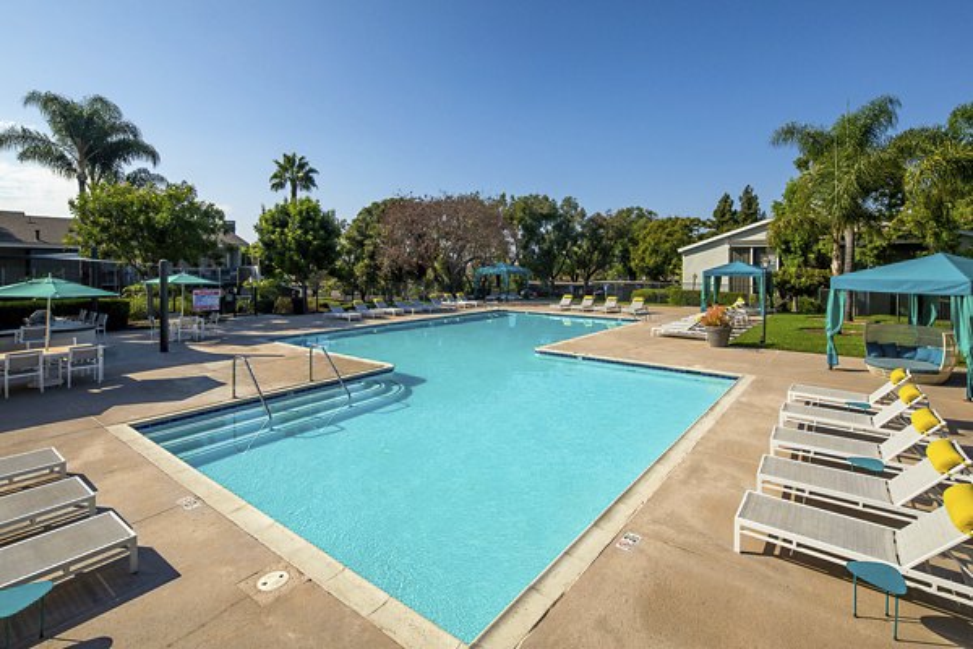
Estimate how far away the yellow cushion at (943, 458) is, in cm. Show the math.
Edge pixels: (926, 457), (965, 457)
Real size ≈ 30.6 cm
Size in the image = 965 - 926 = 39 px
Focal length ≈ 470 px
Depth = focal length · real size / size in the image = 470 · 30.6 / 39 = 368.8 cm
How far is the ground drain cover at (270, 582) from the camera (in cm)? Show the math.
Edge pixels: (256, 588), (288, 573)
Real size ≈ 26.0 cm
Size in the image = √((288 - 256)² + (588 - 573)²) = 35 px
Depth = focal length · real size / size in the image = 470 · 26.0 / 35 = 349.1 cm
